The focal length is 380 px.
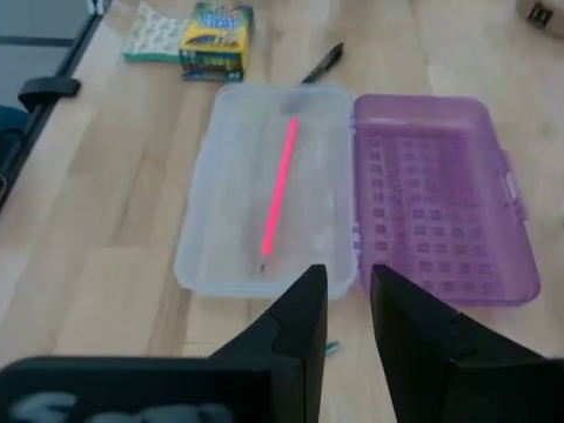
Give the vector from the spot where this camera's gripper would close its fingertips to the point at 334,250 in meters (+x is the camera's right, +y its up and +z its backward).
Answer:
(0.025, -0.014, -0.208)

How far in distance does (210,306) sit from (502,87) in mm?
400

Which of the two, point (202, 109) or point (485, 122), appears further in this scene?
point (202, 109)

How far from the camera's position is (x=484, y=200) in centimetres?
33.6

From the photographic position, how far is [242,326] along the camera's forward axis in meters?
0.29

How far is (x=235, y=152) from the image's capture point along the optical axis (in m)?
0.38

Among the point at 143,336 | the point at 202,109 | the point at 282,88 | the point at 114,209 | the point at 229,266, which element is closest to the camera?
the point at 143,336

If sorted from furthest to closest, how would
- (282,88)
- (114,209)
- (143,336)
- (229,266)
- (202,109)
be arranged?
(202,109) → (282,88) → (114,209) → (229,266) → (143,336)

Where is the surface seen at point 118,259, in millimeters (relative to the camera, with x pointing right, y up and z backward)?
(-135, -39, -326)

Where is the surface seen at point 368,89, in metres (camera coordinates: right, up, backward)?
(0.099, 0.139, -0.430)

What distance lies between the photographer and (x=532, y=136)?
382 millimetres

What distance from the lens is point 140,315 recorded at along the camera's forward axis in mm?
299

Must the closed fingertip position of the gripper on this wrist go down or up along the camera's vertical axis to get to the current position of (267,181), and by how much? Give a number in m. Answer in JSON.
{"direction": "up", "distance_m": 0.047}

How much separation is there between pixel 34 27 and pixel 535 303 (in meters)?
2.41

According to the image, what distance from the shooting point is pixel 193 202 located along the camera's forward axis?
1.030ft

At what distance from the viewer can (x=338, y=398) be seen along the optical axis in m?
0.26

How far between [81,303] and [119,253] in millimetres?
47

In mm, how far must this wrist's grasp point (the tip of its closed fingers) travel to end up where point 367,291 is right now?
199

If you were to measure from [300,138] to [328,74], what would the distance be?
109 millimetres

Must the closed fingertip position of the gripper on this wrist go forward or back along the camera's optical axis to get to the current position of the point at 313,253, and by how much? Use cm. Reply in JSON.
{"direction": "forward", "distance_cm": 20.9}

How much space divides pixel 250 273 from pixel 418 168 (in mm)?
190

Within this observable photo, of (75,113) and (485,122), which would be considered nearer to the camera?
(485,122)

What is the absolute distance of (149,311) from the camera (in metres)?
0.30

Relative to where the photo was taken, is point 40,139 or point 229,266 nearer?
point 229,266

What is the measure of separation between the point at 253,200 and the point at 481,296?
8.17 inches

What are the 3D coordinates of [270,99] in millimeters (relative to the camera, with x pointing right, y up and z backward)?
(-11, 114, -389)

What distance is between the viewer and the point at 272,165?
37.2 cm
